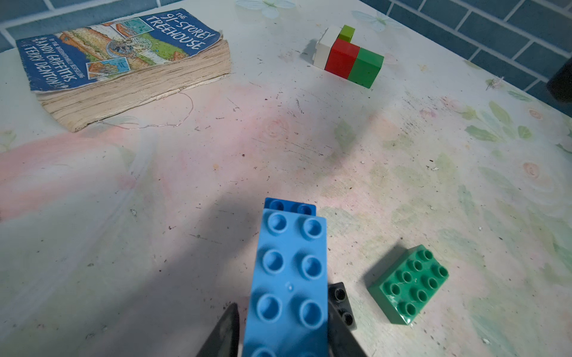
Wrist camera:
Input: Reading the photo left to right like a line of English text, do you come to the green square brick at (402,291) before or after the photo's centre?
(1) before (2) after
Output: (2) after
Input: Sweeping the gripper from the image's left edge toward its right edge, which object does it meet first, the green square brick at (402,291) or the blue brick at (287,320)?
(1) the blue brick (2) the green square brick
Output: (1) the blue brick
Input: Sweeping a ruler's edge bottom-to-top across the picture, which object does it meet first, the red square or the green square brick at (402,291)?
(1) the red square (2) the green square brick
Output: (2) the green square brick
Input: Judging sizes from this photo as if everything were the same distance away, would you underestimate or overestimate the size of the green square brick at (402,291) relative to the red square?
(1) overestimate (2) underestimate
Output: (1) overestimate
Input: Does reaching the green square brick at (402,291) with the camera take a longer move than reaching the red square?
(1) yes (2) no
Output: (2) no
